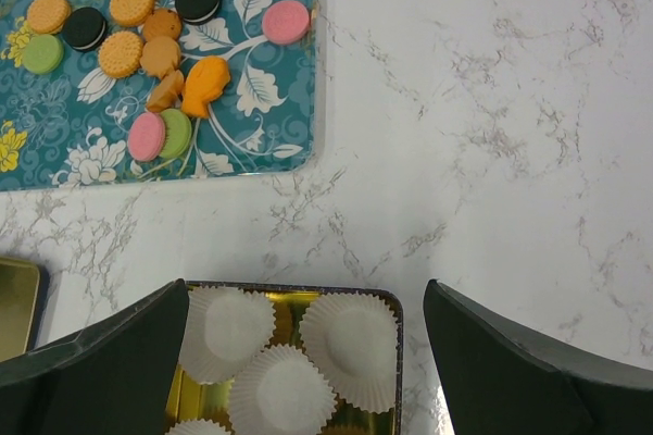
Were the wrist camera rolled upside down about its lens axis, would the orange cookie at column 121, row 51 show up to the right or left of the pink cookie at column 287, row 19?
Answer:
Right.
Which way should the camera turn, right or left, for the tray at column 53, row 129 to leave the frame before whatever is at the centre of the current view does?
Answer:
Right.
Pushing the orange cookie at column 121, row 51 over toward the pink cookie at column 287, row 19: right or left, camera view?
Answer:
Right.
